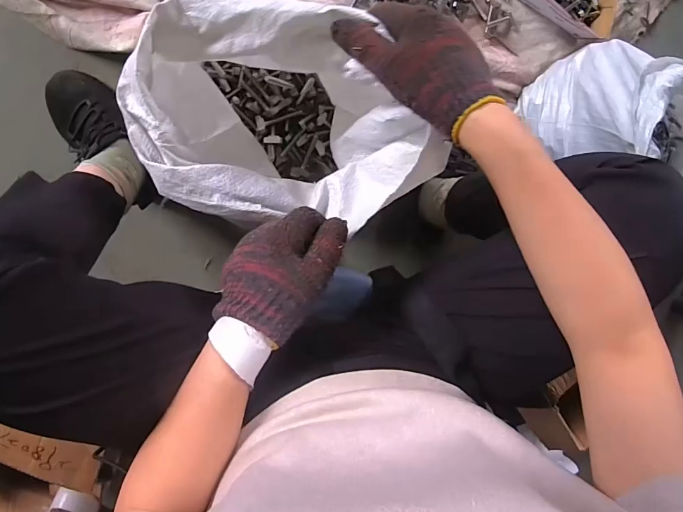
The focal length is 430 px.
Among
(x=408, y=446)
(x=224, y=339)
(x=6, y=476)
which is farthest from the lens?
(x=6, y=476)

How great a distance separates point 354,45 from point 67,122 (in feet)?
1.352

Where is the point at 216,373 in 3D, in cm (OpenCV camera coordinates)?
(-9.1, 8.8, 30.2)

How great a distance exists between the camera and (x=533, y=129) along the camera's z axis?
0.620 m

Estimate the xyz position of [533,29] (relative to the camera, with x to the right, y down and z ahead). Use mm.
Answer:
(331, -368, 591)

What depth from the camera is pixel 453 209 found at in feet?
1.713

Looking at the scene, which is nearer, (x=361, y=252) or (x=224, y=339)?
(x=224, y=339)

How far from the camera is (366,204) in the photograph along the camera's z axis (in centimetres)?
40.4

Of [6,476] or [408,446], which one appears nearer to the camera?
[408,446]

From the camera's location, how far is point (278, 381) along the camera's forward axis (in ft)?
1.134

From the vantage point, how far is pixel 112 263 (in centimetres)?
62.7

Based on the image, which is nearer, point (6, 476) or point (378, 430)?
point (378, 430)

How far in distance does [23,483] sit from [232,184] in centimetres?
73.8

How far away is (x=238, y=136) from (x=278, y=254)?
9.23 inches

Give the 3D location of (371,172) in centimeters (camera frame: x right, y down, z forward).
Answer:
(3.0, -7.9, 40.5)

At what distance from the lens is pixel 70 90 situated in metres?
0.453

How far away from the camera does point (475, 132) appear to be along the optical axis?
263mm

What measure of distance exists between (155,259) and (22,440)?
0.376m

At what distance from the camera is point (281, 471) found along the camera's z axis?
247mm

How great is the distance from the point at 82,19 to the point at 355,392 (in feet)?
1.954

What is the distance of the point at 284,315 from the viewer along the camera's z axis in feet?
1.030

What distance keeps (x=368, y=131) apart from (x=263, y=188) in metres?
0.108

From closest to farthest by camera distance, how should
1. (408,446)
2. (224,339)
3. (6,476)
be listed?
(408,446)
(224,339)
(6,476)
